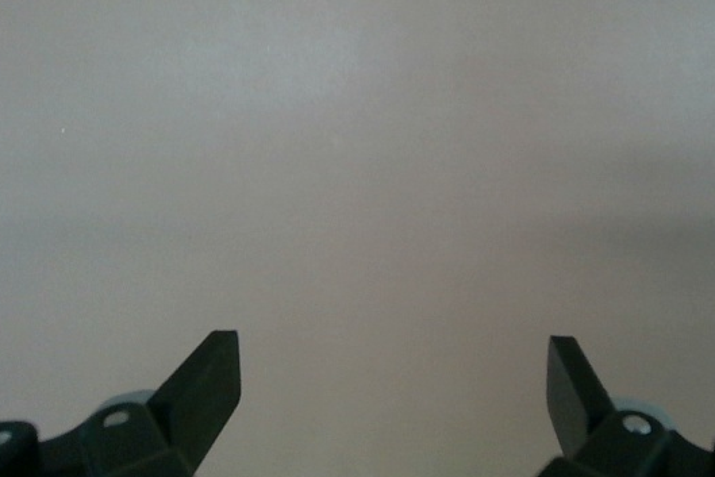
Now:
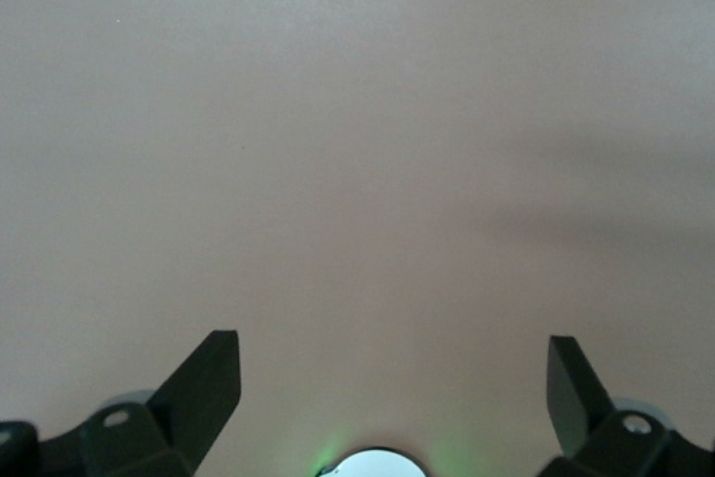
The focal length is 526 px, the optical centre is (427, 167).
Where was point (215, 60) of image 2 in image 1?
[154, 155]
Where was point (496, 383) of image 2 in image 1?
[467, 449]
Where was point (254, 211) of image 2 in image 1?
[206, 297]
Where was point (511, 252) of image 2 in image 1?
[462, 312]
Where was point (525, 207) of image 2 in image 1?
[469, 265]
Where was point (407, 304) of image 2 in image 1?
[366, 376]
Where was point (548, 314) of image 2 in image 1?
[508, 372]
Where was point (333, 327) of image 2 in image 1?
[295, 406]
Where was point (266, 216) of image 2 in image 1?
[218, 301]
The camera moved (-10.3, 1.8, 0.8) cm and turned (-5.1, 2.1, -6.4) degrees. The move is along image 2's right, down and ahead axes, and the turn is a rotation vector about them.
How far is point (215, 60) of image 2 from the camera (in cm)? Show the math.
Match in image 1: (154, 155)
Lens distortion: small
Without the rotation = (154, 155) rotated by (5.1, -2.1, 6.4) degrees = (132, 75)
Shift in x = 132 - 215 = -83 px
Pixels from centre = 132 - 427 = -295 px
Depth = (focal length * move right - pixels from centre * move ahead) / shift = (526 * (-10.3) - (-295) * 0.8) / (-83) = (-5417.8 - (-236)) / (-83) = -5181.8 / (-83) = 62.4 cm
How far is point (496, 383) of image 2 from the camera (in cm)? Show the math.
Match in image 1: (467, 449)
Lens distortion: small
Without the rotation = (467, 449) rotated by (5.1, -2.1, 6.4) degrees = (419, 393)
Shift in x = 419 - 496 = -77 px
Pixels from centre = 419 - 427 = -8 px
Depth = (focal length * move right - pixels from centre * move ahead) / shift = (526 * (-10.3) - (-8) * 0.8) / (-77) = (-5417.8 - (-6.4)) / (-77) = -5411.4 / (-77) = 70.3 cm
